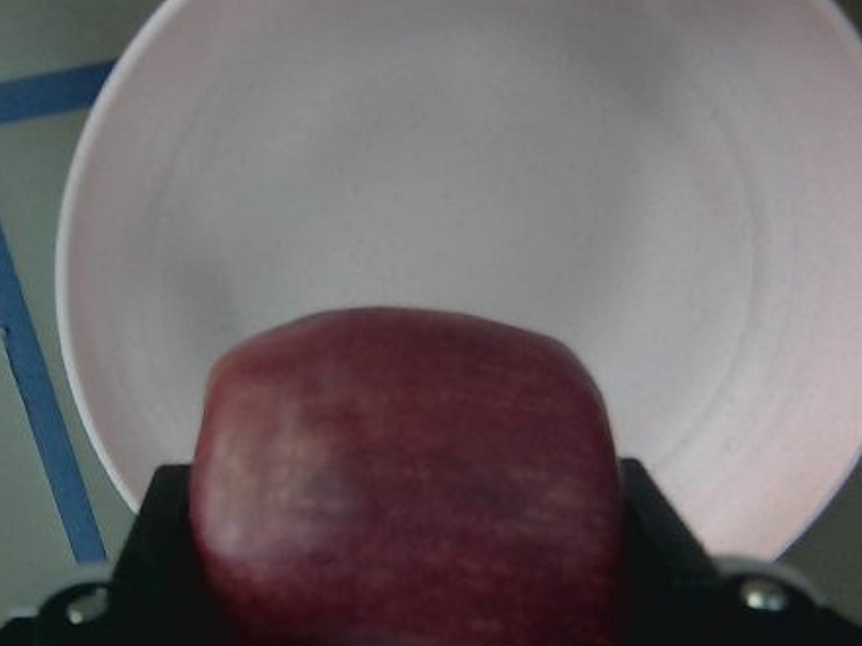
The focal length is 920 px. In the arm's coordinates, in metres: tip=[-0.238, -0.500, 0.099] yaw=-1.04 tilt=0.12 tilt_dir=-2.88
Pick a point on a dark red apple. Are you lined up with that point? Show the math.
Dark red apple: pixel (404, 488)
Spot straight below the gripper: (397, 502)
Error right in the picture ≈ 0.001 m
Error up in the picture ≈ 0.023 m
Picture right, in the arm's axes = (cos(yaw), sin(yaw)) = (cos(-1.04), sin(-1.04)) = (0.506, -0.862)
Picture up, in the arm's axes = (-sin(yaw), cos(yaw)) = (0.862, 0.506)
Move = error right × picture right + error up × picture up = 0.001 × (0.506, -0.862) + 0.023 × (0.862, 0.506) = (0.020, 0.011) m
Goal = tip + move = (-0.238, -0.500) + (0.020, 0.011) = (-0.218, -0.489) m
Length of the move = √(0.020² + 0.011²) = 0.023 m
Lined up (within 0.02 m)? 0.023 ≥ 0.02, so no
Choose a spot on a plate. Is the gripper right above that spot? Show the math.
Plate: pixel (531, 92)
Spot straight below the gripper: (397, 502)
Error right in the picture ≈ 0.033 m
Error up in the picture ≈ 0.061 m
Picture right, in the arm's axes = (cos(yaw), sin(yaw)) = (cos(-1.04), sin(-1.04)) = (0.506, -0.862)
Picture up, in the arm's axes = (-sin(yaw), cos(yaw)) = (0.862, 0.506)
Move = error right × picture right + error up × picture up = 0.033 × (0.506, -0.862) + 0.061 × (0.862, 0.506) = (0.069, 0.002) m
Goal = tip + move = (-0.238, -0.500) + (0.069, 0.002) = (-0.169, -0.498) m
Length of the move = √(0.069² + 0.002²) = 0.069 m
Lined up (within 0.02 m)? 0.069 ≥ 0.02, so no
